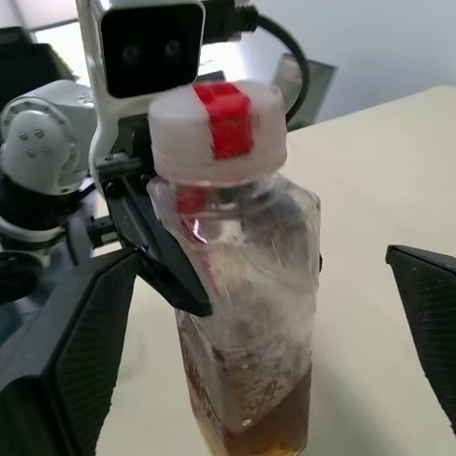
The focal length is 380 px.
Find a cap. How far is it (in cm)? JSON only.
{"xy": [219, 124], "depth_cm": 9.2}
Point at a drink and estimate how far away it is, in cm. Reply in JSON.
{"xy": [255, 428], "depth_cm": 16.2}
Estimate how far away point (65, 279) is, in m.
0.07
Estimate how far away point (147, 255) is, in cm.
12.3
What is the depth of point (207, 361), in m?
0.14
